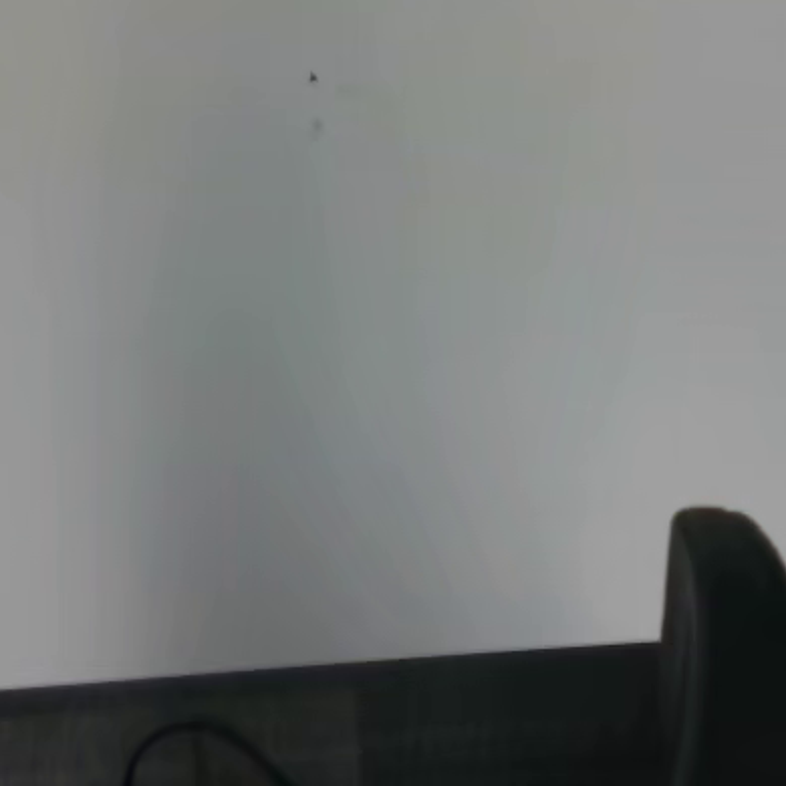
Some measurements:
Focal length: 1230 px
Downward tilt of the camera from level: 79°
